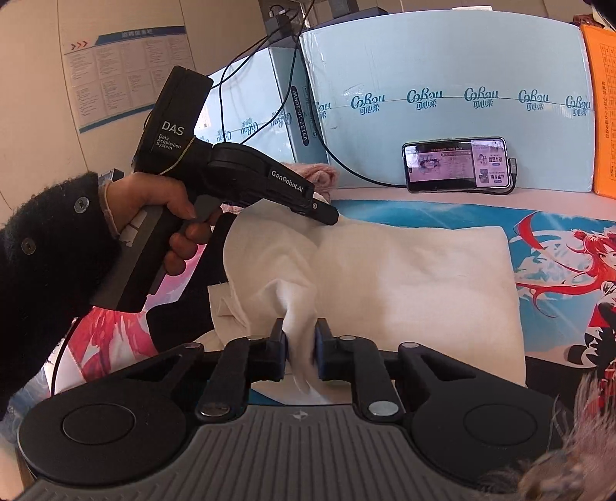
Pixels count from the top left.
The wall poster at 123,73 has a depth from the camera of 1.582 metres.
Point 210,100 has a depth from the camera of 0.543 metres.
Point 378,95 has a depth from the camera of 0.368 metres.
